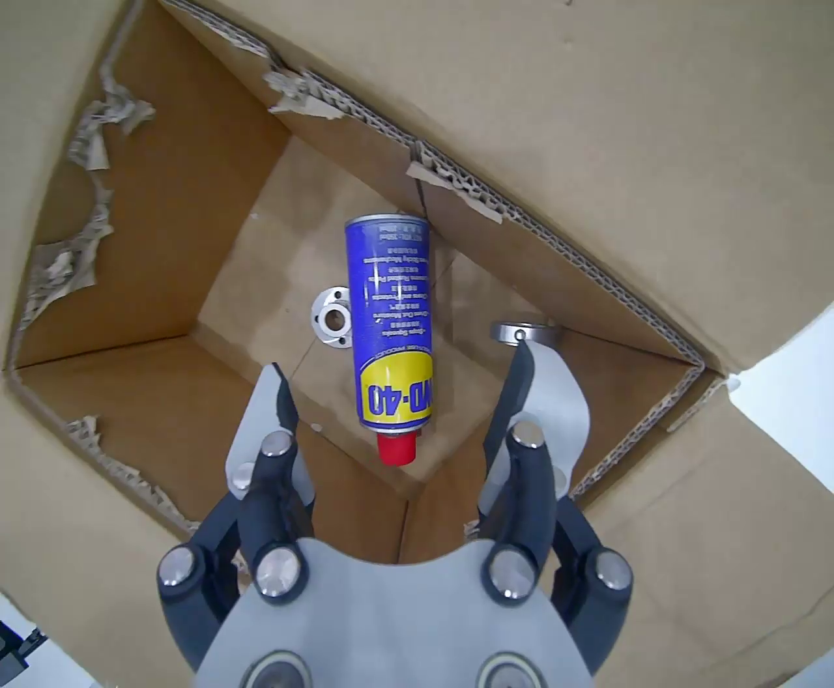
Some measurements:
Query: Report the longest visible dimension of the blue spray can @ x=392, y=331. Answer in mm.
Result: 197 millimetres
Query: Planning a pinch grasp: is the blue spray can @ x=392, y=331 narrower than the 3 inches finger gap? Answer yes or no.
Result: Yes
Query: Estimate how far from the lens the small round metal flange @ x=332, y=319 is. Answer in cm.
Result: 29.4 centimetres
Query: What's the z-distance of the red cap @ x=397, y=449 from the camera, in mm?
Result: 257 millimetres
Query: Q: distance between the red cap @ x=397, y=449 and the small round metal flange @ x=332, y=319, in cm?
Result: 12.9 centimetres
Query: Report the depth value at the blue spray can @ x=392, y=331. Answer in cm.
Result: 23.2 centimetres
